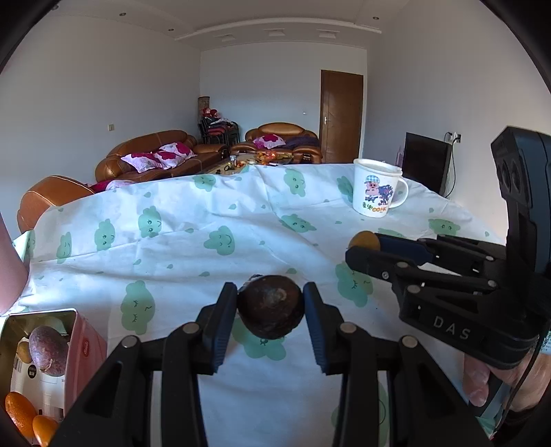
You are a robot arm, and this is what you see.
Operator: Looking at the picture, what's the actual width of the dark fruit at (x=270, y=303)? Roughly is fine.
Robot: About 4 cm
